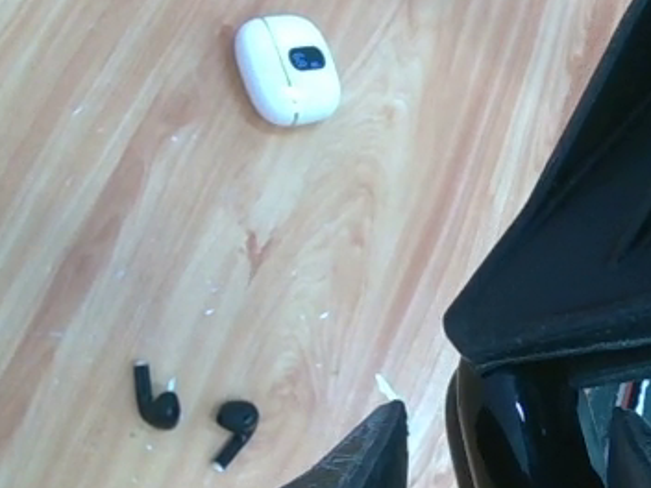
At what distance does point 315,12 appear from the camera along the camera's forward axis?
44.8cm

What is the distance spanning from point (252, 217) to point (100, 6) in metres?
0.115

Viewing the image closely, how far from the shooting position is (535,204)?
0.466 feet

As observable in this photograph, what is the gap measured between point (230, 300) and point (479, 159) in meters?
0.166

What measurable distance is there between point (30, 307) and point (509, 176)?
0.840 ft

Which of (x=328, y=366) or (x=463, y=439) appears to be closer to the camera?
(x=463, y=439)

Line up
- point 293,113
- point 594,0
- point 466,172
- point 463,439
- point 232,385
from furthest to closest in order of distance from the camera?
point 594,0
point 466,172
point 293,113
point 232,385
point 463,439

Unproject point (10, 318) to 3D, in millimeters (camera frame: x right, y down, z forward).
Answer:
(-125, 32, 360)

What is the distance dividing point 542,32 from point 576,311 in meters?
0.414

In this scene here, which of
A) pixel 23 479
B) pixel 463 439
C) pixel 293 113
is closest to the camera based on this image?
pixel 463 439

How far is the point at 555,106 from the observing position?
49.0 cm

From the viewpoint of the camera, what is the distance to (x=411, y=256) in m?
0.429

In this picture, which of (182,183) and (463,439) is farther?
(182,183)

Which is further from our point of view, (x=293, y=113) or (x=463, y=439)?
(x=293, y=113)

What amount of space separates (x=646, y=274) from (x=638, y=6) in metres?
0.046

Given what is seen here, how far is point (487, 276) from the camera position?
14.5cm

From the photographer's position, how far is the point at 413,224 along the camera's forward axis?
0.435m

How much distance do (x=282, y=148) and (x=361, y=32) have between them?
8.6cm

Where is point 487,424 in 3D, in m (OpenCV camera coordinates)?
(0.031, 0.034, 0.149)

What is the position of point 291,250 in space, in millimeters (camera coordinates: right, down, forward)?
(-15, 4, 408)

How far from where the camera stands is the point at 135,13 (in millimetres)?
414

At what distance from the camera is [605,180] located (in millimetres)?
135

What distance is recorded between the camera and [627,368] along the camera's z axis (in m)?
0.133
